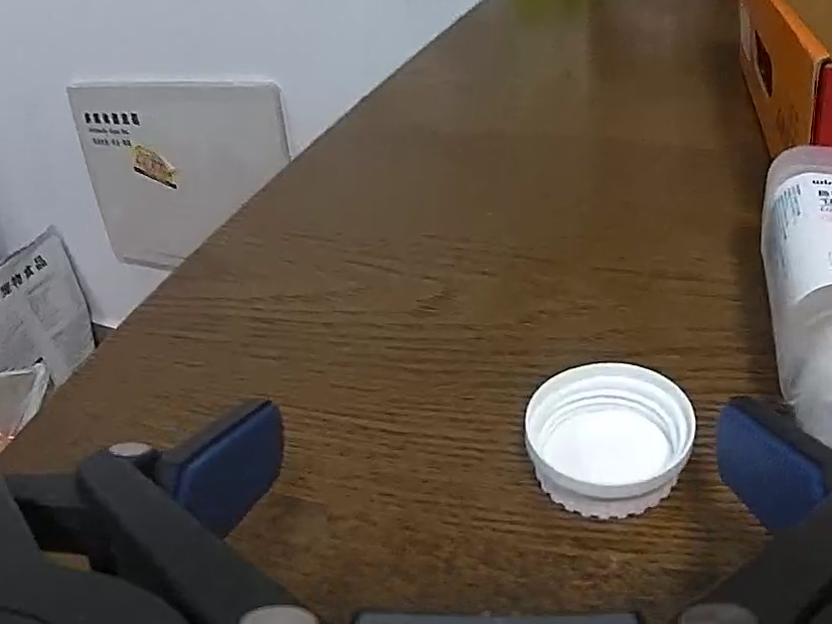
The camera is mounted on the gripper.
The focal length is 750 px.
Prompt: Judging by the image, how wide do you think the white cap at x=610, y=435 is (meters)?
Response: 0.041

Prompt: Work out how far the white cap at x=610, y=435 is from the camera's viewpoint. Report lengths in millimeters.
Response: 176

